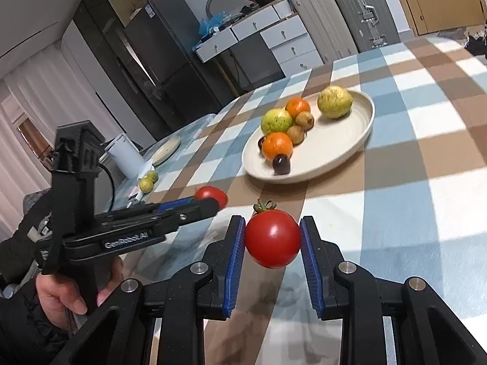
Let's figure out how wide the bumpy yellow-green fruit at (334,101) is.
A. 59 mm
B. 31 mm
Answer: A
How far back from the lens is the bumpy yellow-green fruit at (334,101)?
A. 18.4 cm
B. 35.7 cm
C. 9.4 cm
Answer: B
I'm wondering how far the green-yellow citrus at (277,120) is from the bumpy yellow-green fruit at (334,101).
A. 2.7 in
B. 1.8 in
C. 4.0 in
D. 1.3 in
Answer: C
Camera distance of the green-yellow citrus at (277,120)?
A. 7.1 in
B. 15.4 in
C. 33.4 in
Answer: B
